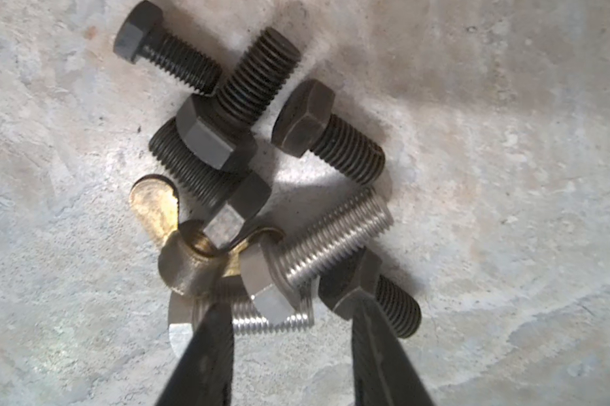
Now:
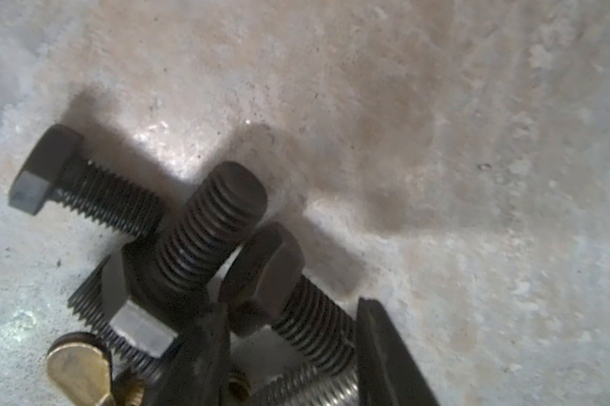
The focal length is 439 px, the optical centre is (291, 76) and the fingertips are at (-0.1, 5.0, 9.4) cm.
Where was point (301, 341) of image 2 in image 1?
[339, 158]
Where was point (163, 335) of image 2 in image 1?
[224, 146]
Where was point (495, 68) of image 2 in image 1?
out of view
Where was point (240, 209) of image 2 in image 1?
[284, 54]
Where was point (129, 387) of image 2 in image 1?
[192, 222]
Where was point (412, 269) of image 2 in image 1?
[418, 125]
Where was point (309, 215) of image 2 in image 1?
[334, 78]
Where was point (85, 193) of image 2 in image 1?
[165, 52]
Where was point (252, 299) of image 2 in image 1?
[305, 116]
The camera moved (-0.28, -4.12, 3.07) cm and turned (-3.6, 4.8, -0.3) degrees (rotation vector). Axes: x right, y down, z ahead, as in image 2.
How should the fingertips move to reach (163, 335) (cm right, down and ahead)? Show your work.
Match in image 1: (224, 146)
Lens distortion: small
Without the rotation = (224, 146) rotated by (3.6, -4.8, 0.3) degrees = (186, 118)
Shift in y = 118 - 335 = -217 px
Pixels from centre = 118 - 76 = 42 px
Depth = (focal length · move down - pixels from centre · move ahead) / shift = (439 · (-4.12) - 42 · 3.07) / (-217) = (-1808.68 - 128.94) / (-217) = -1937.62 / (-217) = 8.9 cm
Right of the camera ≈ -2.6 cm
Down from the camera ≈ 4.9 cm
From the fingertips = (right, down, depth) - fingertips = (-2.6, 4.9, 8.9) - (-0.1, 5.0, 9.4) = (-2.5, -0.1, -0.5) cm
Would the fingertips close on that exact spot? maybe
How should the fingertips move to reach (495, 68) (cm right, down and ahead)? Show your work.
Match in image 1: out of view, so can't triangulate
Depth ≈ 9.6 cm
Right of the camera = (x - centre x) · depth / focal length = (495 - 291) · 9.6 / 439 = 4.5 cm
Down from the camera = (y - centre y) · depth / focal length = (68 - 76) · 9.6 / 439 = -0.2 cm
From the fingertips = (right, down, depth) - fingertips = (4.5, -0.2, 9.6) - (-0.1, 5.0, 9.4) = (4.6, -5.2, 0.2) cm
Would the fingertips close on that exact spot? no
